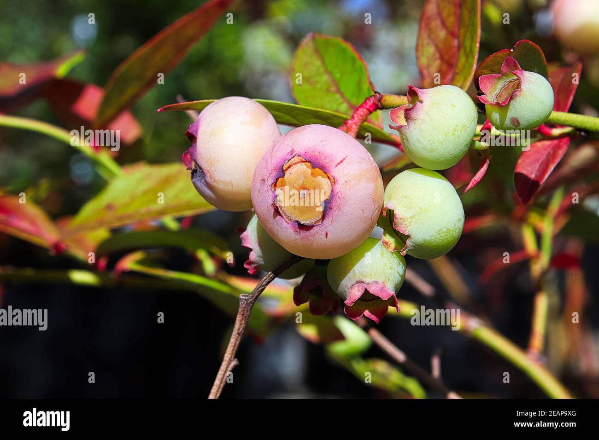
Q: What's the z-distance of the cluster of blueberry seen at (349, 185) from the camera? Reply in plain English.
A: From where the picture was taken, the cluster of blueberry seen at (349, 185) is about 7.7 centimetres away.
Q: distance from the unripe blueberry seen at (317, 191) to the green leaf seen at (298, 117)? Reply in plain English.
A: The 3D distance between the unripe blueberry seen at (317, 191) and the green leaf seen at (298, 117) comes to 1.7 centimetres.
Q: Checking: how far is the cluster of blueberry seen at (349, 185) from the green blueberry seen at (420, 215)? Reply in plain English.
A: Taking depth into account, the cluster of blueberry seen at (349, 185) and the green blueberry seen at (420, 215) are 0.8 centimetres apart.
